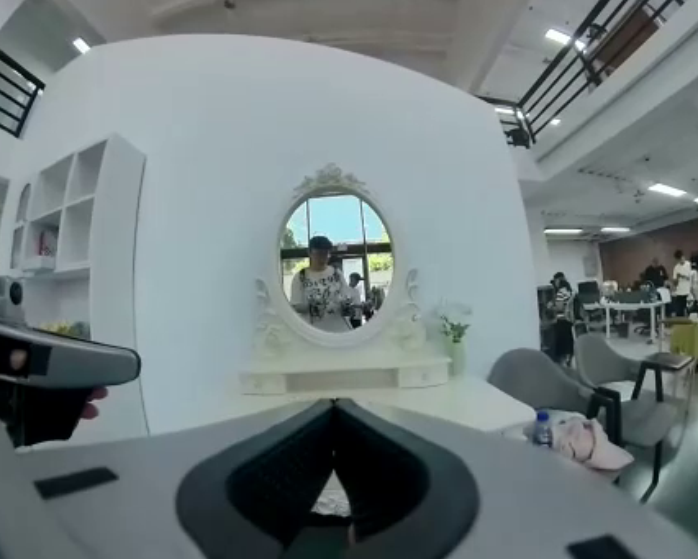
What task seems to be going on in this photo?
Someone seems to be holding up a gripper device at a white dressing table, but no object is clearly being handled yet.
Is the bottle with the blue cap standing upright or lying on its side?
Standing upright
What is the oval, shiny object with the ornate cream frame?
A mirror
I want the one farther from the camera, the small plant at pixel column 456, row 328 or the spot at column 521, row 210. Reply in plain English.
The spot at column 521, row 210.
